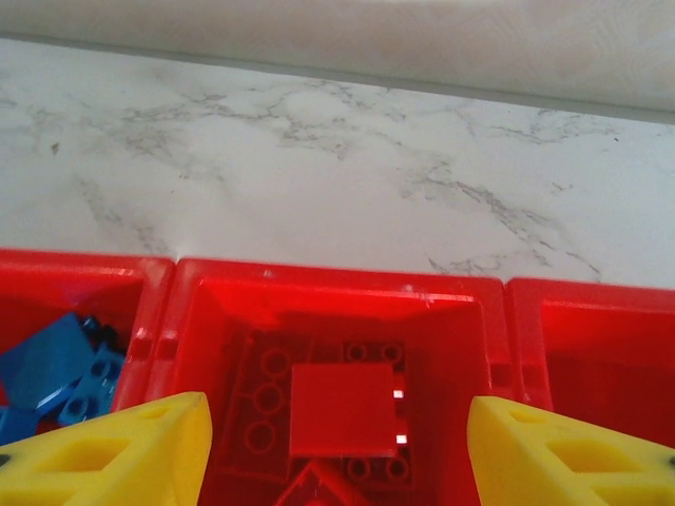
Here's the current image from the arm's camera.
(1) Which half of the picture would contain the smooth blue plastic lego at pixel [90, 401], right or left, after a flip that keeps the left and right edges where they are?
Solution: left
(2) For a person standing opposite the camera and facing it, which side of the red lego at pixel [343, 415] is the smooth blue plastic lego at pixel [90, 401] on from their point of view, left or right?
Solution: right
